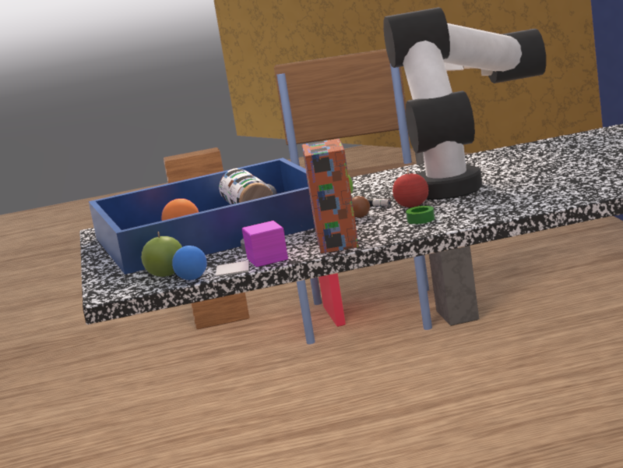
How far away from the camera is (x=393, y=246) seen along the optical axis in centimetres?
206.9

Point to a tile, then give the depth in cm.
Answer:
[232,268], 206.5 cm

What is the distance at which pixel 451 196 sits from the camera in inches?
90.13

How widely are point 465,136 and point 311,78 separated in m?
1.919

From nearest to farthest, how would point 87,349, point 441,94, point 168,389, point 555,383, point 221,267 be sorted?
point 221,267
point 441,94
point 555,383
point 168,389
point 87,349

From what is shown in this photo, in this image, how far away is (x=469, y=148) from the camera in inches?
247.23

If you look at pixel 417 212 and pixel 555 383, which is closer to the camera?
pixel 417 212

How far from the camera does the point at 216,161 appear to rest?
417.9 centimetres

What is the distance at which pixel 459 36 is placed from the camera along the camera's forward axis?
243.1cm

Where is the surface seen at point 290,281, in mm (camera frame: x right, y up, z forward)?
(-35, -78, 2049)

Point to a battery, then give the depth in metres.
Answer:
(379, 202), 2.308 metres

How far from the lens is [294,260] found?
206.8 centimetres

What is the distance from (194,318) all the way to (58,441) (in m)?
0.882

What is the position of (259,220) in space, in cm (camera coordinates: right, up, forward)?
(-9.2, 2.4, 220.4)

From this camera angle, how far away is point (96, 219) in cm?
233.9

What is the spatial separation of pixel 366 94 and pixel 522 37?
5.195ft

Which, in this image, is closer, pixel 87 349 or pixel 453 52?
pixel 453 52

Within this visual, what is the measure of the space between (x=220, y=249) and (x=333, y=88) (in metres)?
2.049

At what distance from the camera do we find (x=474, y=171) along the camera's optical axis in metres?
2.321
